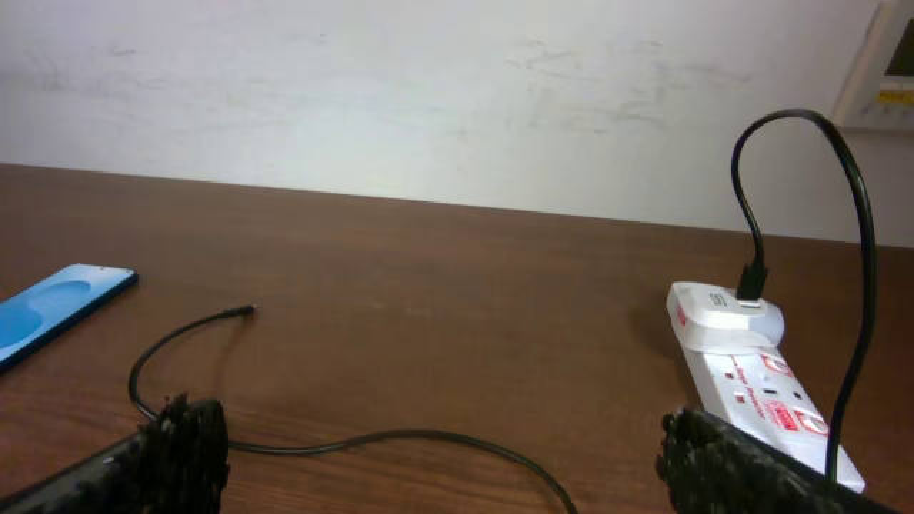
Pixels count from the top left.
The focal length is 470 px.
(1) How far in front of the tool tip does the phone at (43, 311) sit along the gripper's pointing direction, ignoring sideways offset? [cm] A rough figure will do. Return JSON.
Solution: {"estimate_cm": 26}
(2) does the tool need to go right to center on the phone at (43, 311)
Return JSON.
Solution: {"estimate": false}
